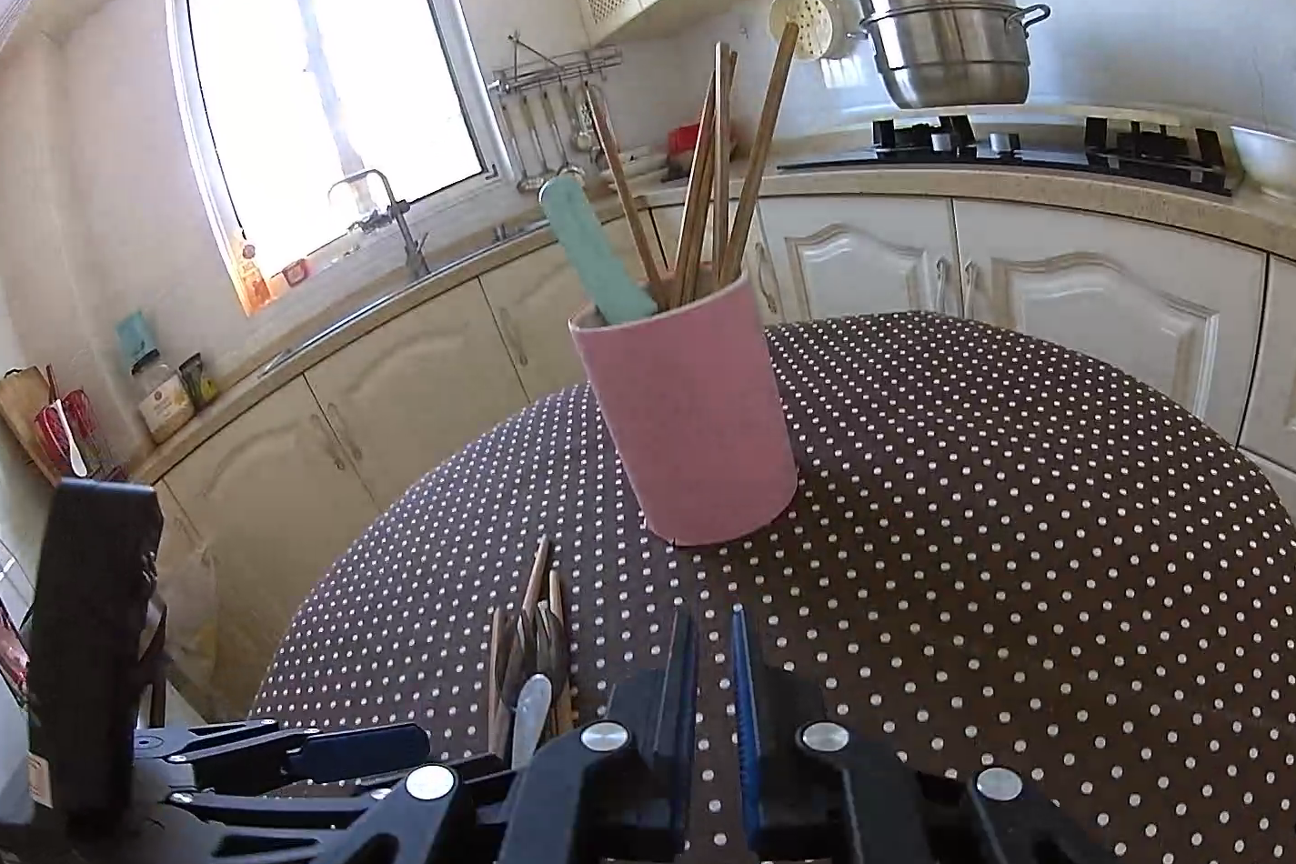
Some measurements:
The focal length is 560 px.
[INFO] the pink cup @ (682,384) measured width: 7.4 centimeters
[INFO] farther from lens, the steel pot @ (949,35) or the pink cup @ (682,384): The steel pot
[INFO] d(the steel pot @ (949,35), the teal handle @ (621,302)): 81.8 centimeters
